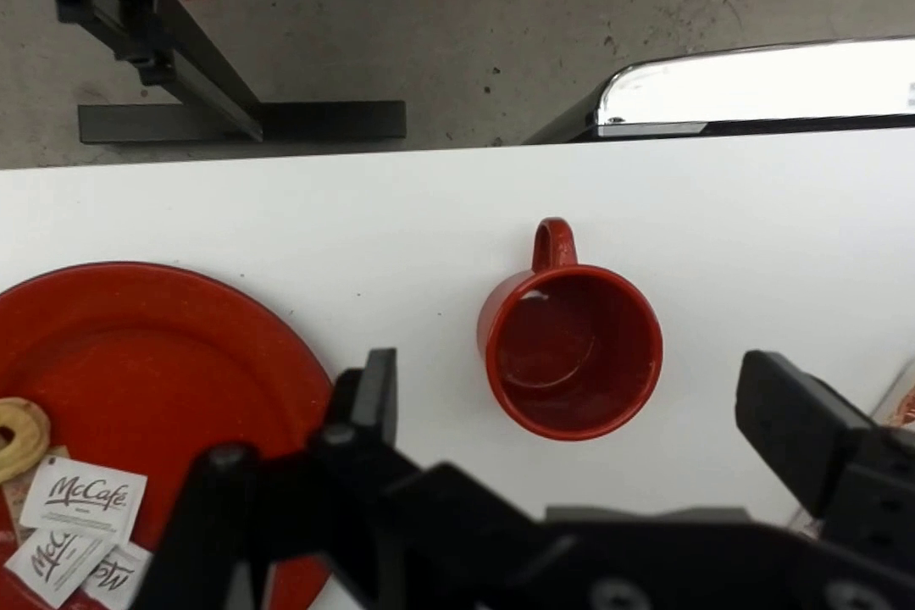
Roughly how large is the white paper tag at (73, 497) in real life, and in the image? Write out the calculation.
Physical size: about 6.3 cm
Opposite edges: (30, 488), (137, 512)
Size in the image = sqrt((137 - 30)^2 + (512 - 488)^2) = 110 px
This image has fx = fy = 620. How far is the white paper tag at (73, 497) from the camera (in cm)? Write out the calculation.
Depth = focal length * physical size / size in the image = 620 * 6.3 / 110 = 35.5 cm
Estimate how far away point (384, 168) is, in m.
0.38
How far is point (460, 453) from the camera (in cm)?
40.0
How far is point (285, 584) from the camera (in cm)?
38.2
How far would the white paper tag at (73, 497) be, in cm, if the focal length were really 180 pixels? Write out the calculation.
Depth = focal length * physical size / size in the image = 180 * 6.3 / 110 = 10.3 cm
